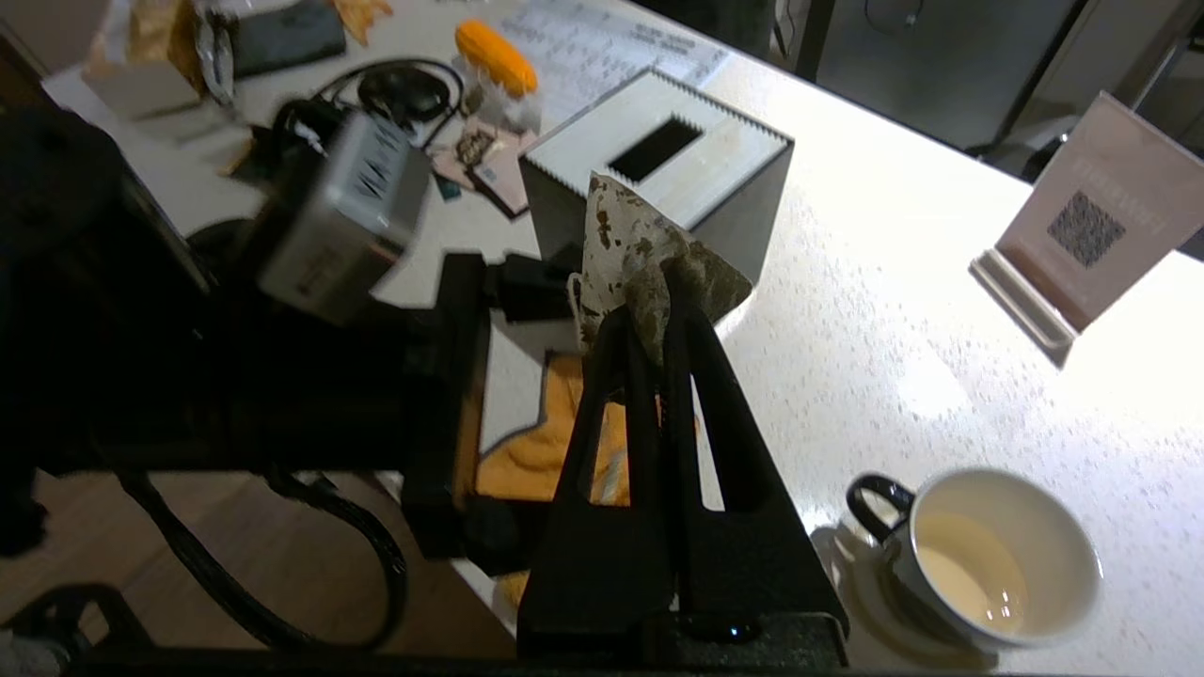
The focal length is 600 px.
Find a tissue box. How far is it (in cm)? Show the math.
Location: (688, 151)
Edge pixels: (523, 155), (782, 186)
Span in the image = sqrt((782 - 523)^2 + (186 - 155)^2) = 261 px
True span ≈ 18.3 cm
Depth = focal length * true span / span in the image = 600 * 18.3 / 261 = 42.1 cm
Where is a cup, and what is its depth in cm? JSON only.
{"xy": [992, 562], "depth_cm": 36.4}
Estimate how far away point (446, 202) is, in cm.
61.7
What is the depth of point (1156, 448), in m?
0.428
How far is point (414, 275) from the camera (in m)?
0.567
